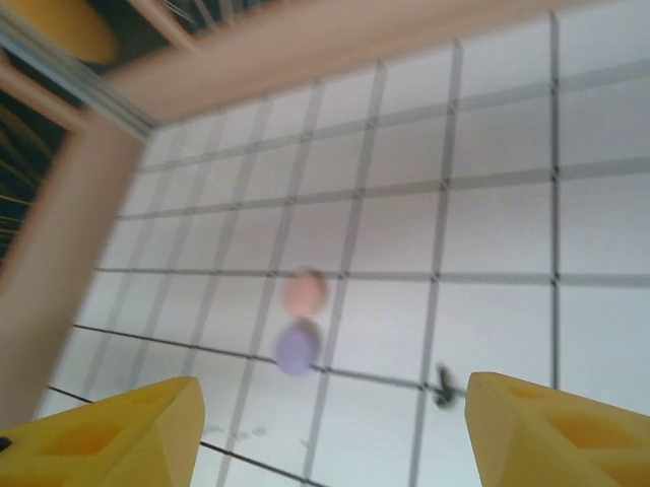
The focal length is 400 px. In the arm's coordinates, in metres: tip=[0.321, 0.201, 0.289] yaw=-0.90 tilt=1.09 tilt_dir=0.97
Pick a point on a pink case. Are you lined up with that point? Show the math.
Pink case: pixel (306, 290)
Spot straight below the gripper: (516, 455)
Offset right in the picture: about -0.167 m
Offset up in the picture: about 0.164 m
Picture right, in the arm's axes = (cos(yaw), sin(yaw)) = (cos(-0.90), sin(-0.90)) = (0.622, -0.783)
Picture up, in the arm's axes = (-sin(yaw), cos(yaw)) = (0.783, 0.622)
Move = offset right * picture right + offset up * picture up = -0.167 * (0.622, -0.783) + 0.164 * (0.783, 0.622) = (0.025, 0.233) m
Goal = tip + move = (0.321, 0.201) + (0.025, 0.233) = (0.346, 0.434) m
Distance to move = sqrt(0.025^2 + 0.233^2) = 0.234 m
Lined up (within 0.02 m)? 0.234 >= 0.02, so no
